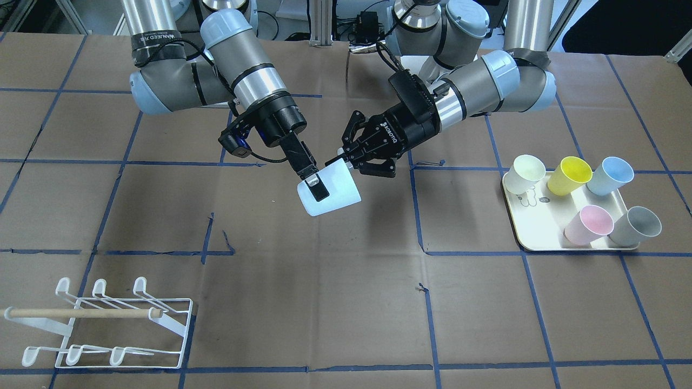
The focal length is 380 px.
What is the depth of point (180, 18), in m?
0.90
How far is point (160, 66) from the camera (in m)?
0.62
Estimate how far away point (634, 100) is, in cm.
115.0
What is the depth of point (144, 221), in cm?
87.1
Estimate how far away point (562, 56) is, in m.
1.23
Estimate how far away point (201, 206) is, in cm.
89.9
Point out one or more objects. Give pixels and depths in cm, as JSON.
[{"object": "white wire cup rack", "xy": [83, 356], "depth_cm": 71.6}]
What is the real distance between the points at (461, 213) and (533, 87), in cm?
34.5
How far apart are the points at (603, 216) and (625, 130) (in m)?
0.40
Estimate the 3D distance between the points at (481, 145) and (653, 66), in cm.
71.6
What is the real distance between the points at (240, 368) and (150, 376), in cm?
16.8
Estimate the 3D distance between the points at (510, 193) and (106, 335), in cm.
95.4
